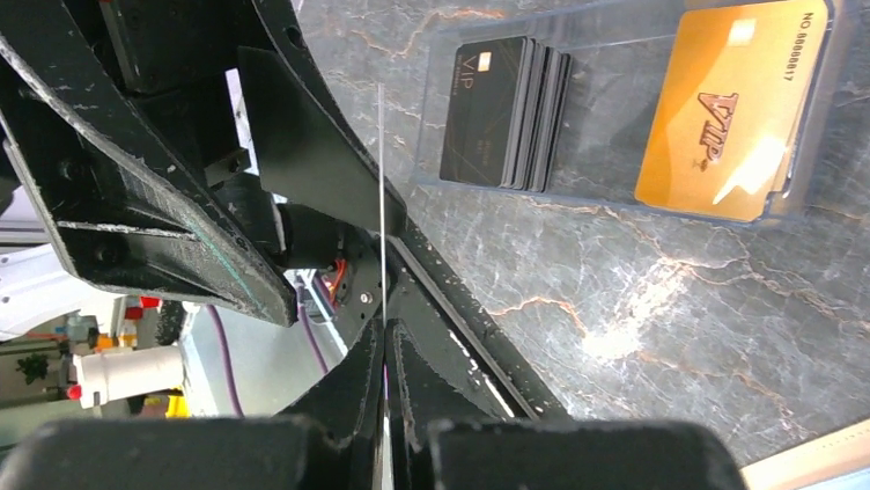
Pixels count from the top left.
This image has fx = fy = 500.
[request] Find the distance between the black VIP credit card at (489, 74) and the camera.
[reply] It's about 30.2 centimetres away.
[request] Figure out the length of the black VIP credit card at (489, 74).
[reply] 8.7 centimetres or so.
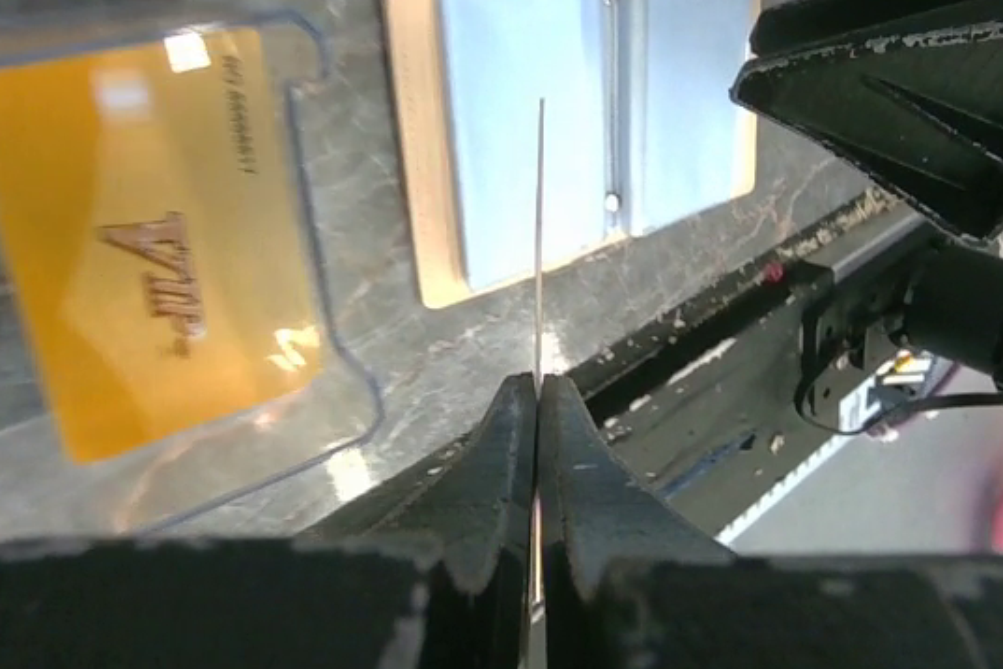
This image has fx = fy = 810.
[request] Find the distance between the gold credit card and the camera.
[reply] It's about 15.5 centimetres away.
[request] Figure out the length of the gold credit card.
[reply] 8.2 centimetres or so.
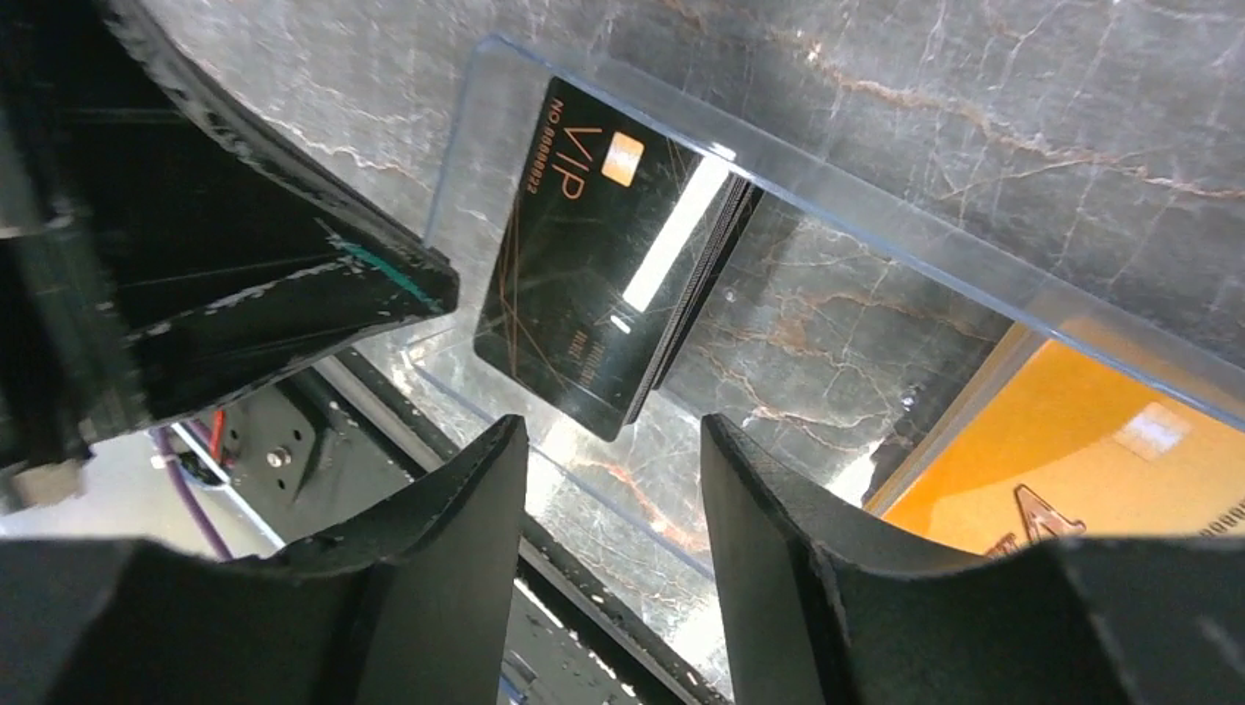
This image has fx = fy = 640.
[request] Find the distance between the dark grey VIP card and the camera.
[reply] It's about 15.8 centimetres away.
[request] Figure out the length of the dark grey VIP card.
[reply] 7.8 centimetres or so.
